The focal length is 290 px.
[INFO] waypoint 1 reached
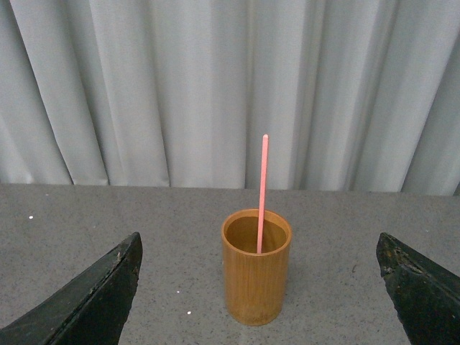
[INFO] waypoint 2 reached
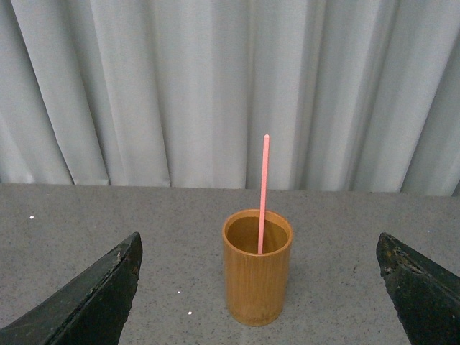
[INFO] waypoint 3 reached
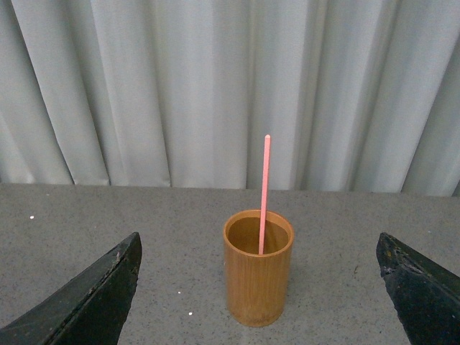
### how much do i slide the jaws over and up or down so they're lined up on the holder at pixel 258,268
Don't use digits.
two centimetres to the right and seventeen centimetres down

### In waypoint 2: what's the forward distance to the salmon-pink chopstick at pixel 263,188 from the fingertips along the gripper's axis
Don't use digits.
twenty-three centimetres

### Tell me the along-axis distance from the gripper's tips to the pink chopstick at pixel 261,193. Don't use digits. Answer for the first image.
twenty-three centimetres

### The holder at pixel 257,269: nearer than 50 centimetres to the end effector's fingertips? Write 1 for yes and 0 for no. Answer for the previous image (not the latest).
1

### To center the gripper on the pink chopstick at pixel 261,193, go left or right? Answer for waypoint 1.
right

